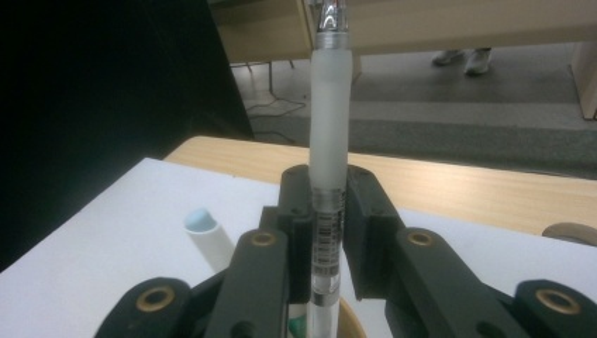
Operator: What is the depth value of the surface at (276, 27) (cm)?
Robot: The surface at (276, 27) sits about 158.4 cm away.
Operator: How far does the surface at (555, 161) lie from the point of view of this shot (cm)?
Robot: I'd estimate 114.5 cm.
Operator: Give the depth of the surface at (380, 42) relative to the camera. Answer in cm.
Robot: Depth: 147.1 cm.
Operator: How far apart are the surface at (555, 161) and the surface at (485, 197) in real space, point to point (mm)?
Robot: Approximately 1152 mm.
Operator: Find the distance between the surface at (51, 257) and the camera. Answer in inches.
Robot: Estimated at 14.3 in.
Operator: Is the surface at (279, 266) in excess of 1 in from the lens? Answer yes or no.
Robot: Yes.
